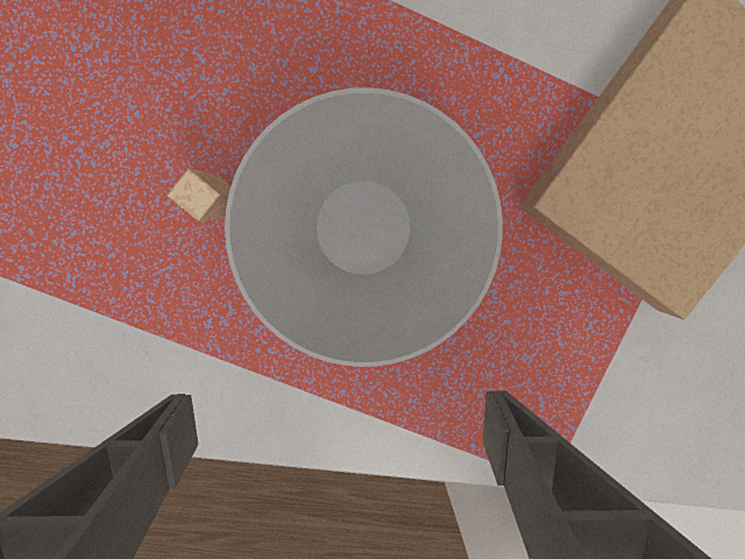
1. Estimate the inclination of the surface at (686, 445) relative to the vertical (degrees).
90
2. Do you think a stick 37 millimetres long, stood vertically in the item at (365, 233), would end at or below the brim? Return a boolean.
True
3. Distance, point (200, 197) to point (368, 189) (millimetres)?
115
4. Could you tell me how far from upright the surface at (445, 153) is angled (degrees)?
37
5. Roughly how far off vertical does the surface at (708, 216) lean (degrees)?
90
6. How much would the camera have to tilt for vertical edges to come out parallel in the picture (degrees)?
81
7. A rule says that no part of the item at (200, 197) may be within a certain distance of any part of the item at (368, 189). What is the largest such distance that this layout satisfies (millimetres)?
5
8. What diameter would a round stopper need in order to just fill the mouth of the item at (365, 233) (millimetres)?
158
